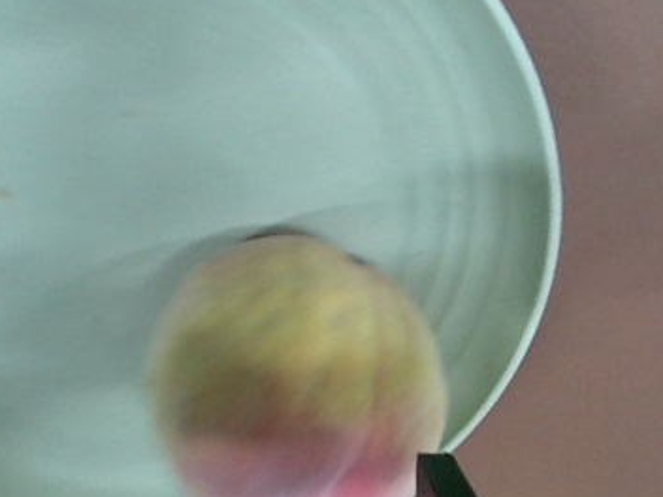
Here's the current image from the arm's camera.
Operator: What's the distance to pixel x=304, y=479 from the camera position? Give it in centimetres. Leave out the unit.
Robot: 17.0
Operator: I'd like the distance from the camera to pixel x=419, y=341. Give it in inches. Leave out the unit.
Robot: 7.8
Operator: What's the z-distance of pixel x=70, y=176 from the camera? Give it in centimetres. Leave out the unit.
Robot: 19.7
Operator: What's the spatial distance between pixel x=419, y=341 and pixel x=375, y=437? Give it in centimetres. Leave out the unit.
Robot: 3.4
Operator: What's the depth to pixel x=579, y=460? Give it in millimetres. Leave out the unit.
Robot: 271
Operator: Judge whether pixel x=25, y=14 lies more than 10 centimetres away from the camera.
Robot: yes
